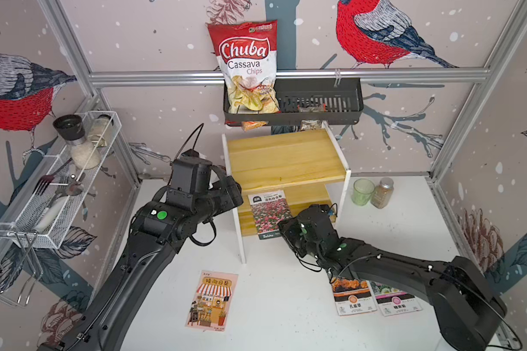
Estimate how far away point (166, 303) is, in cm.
91.4
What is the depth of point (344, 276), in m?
0.66
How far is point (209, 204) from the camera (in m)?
0.61
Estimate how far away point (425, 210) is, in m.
1.13
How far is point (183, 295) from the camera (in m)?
0.92
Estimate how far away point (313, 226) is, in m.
0.68
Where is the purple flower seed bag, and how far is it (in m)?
(391, 301), 0.908 m
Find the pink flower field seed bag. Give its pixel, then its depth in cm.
(267, 209), 92.3 cm
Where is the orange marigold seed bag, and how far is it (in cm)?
(352, 296), 92.1 cm
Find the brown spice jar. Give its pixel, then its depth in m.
(382, 194), 1.073 m
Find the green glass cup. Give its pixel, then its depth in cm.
(363, 188), 113.9 cm
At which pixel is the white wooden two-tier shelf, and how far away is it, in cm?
(311, 167), 79.2 cm
